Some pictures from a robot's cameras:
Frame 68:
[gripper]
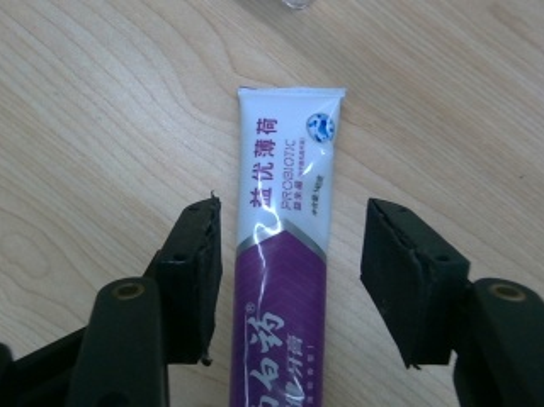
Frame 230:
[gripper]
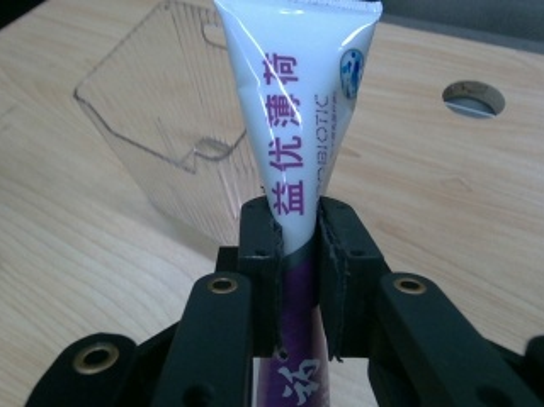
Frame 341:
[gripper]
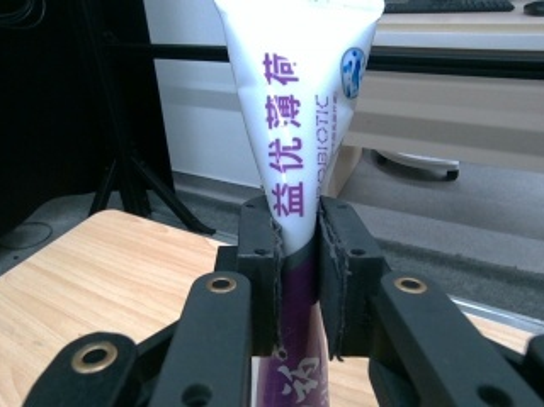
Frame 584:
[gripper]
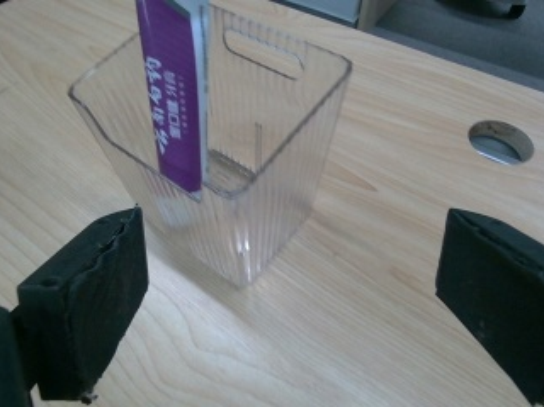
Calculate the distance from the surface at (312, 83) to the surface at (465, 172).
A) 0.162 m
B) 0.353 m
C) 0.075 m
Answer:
A
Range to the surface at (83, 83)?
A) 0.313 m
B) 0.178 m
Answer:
B
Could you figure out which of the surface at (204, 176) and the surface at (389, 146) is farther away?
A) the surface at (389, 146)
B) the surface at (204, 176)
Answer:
A
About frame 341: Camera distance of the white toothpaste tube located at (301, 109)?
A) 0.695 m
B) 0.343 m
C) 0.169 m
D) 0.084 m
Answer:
D
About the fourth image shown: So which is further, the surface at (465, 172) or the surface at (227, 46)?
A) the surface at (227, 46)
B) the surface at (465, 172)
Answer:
B
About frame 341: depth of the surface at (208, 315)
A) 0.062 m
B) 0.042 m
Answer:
A
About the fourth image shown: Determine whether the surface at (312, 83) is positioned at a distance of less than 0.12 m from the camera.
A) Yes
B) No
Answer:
B
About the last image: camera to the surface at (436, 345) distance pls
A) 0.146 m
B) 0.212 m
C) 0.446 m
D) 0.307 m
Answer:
B
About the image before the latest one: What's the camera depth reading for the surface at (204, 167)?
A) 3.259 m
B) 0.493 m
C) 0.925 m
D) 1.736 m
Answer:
D
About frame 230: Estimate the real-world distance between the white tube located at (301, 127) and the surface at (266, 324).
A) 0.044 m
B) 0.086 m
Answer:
A
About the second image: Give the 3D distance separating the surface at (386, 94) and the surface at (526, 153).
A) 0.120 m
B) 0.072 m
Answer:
A
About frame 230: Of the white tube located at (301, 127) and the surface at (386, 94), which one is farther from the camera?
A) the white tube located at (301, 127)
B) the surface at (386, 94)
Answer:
B
